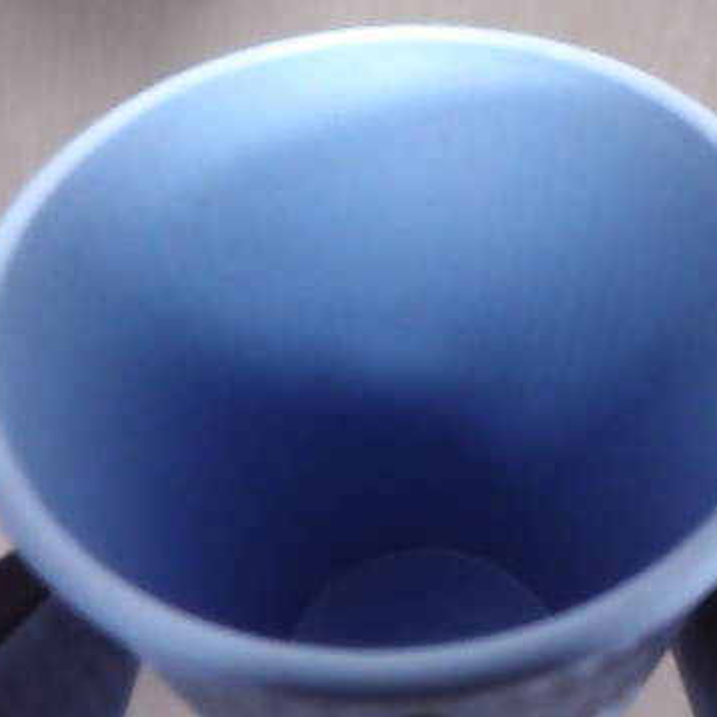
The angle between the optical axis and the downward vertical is 26 degrees.
